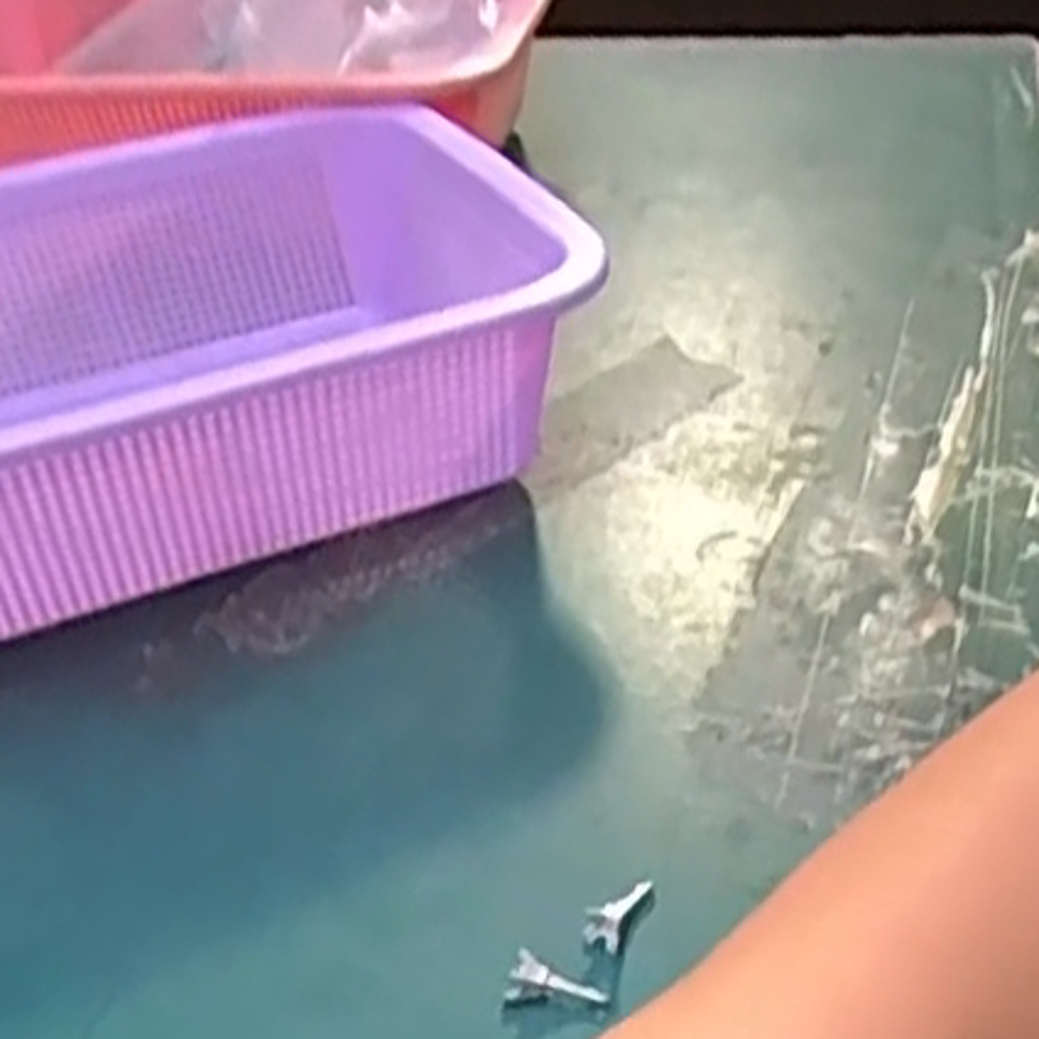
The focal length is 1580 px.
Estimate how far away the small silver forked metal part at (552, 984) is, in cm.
32.2
